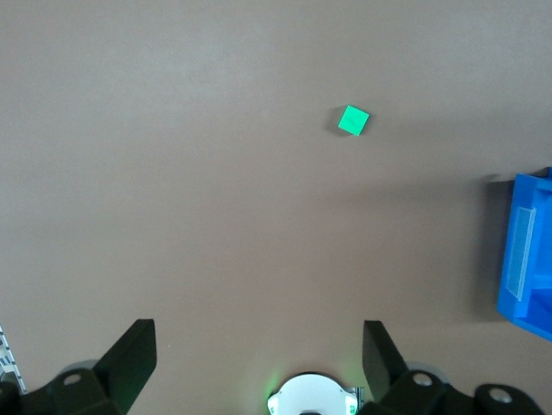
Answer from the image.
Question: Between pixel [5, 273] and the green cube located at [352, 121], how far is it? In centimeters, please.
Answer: Around 71.9 centimeters, point to point.

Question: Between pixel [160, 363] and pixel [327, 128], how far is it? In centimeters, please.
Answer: Around 57.2 centimeters, point to point.

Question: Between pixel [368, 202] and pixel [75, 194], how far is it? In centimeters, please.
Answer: Around 52.2 centimeters, point to point.

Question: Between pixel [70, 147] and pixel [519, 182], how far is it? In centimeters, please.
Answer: Around 75.0 centimeters, point to point.

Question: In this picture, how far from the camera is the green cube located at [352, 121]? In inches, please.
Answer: Close to 21.7 inches.

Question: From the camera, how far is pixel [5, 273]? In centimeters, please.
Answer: I'd estimate 69.8 centimeters.

